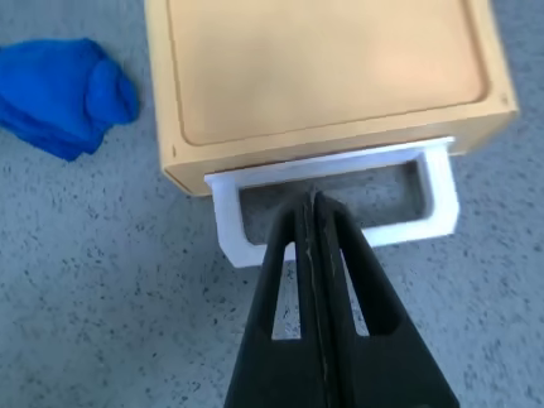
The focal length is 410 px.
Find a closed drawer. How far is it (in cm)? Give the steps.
Pixel: (322, 70)
Endpoints: (158, 133), (491, 133)
Size in the image = 491 − 158 = 333 px
True size ≈ 19.2 cm
Depth = focal length × true size ÷ size in the image = 410 × 19.2 ÷ 333 = 23.6 cm
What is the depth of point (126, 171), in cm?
30.0
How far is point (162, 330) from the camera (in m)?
0.281
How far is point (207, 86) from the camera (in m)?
0.230
